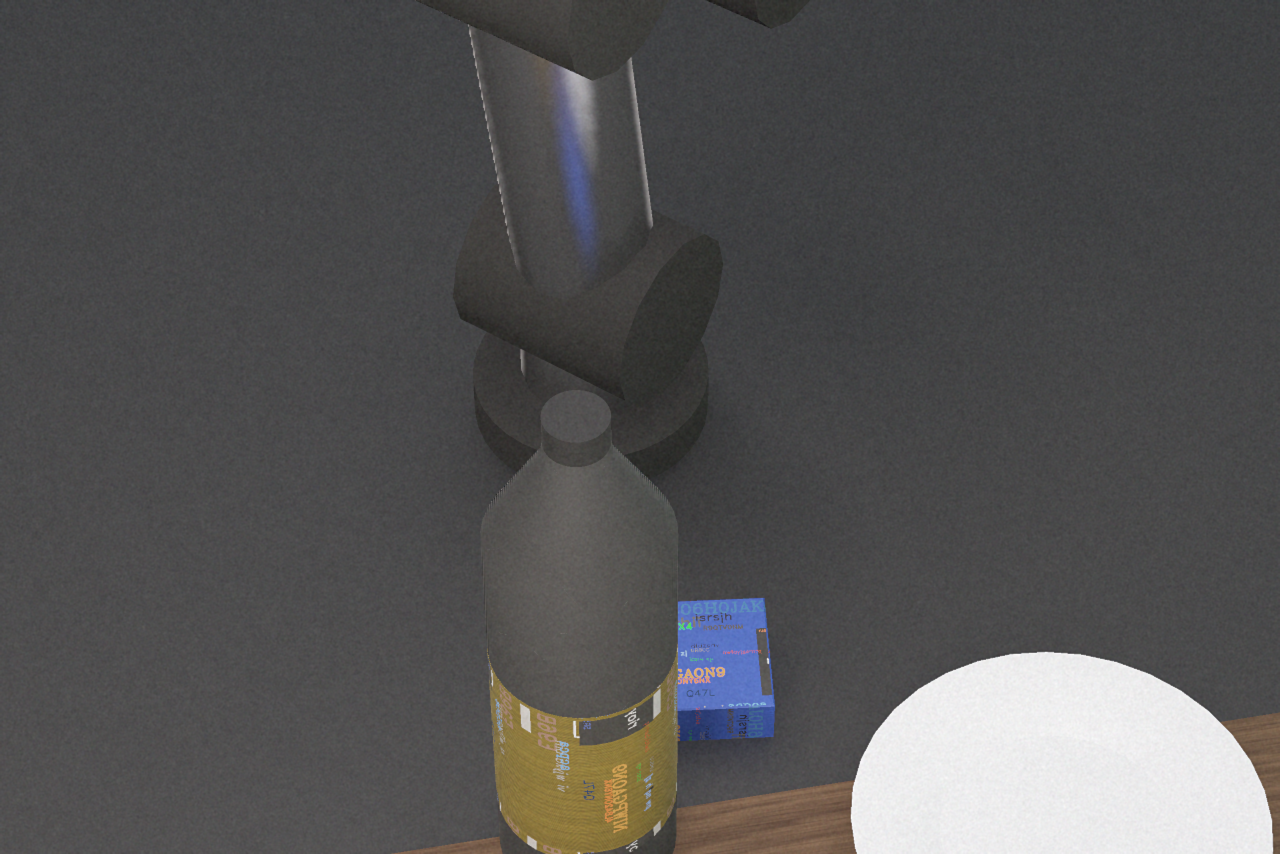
From where this photo was taken, how far away is the point at column 890, row 397 (meters)? Format: JSON
Answer:
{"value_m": 1.81}
Does the bottle @ column 582, row 644 appear deeper in the image than the point at column 1061, row 663? Format: JSON
Answer:
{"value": false}
Looking at this photo, what's the depth of the point at column 313, row 228 (meters)? Format: JSON
Answer:
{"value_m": 1.90}
